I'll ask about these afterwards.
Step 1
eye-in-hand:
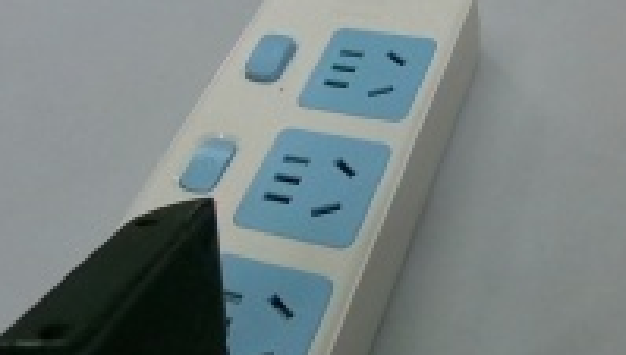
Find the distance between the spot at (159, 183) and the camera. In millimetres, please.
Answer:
203mm
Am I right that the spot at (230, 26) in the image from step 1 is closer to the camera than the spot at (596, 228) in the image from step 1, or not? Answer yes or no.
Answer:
No
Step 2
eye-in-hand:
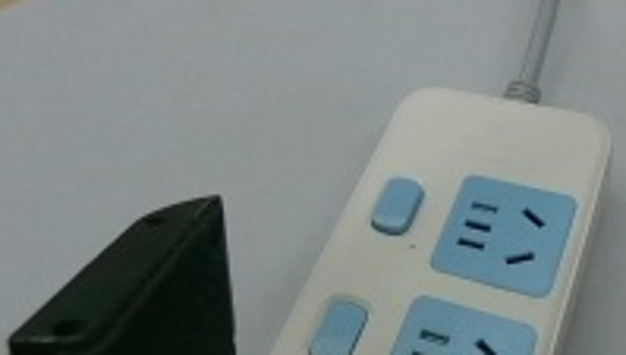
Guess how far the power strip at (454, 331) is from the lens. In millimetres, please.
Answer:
174mm
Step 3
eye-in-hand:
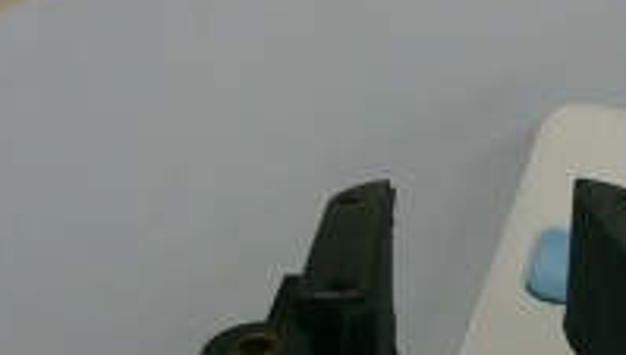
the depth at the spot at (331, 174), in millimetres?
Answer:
234mm
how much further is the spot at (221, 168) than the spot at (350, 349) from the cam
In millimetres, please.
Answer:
176mm
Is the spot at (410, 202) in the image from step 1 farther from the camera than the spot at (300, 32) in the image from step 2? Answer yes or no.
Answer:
No
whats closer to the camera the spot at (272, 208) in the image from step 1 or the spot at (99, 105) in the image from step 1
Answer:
The spot at (272, 208) in the image from step 1
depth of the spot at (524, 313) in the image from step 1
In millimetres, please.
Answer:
179mm
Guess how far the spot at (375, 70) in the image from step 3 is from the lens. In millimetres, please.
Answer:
251mm
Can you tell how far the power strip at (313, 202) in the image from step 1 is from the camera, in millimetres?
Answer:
182mm
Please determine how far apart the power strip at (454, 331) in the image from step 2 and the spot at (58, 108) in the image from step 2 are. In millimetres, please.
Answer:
216mm
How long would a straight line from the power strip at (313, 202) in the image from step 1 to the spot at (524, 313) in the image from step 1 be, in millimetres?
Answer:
64mm
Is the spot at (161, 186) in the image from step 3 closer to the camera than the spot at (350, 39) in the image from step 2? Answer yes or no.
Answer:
Yes
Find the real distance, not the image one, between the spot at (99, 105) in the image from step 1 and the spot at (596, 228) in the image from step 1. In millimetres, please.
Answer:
186mm
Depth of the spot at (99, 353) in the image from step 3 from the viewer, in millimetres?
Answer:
227mm
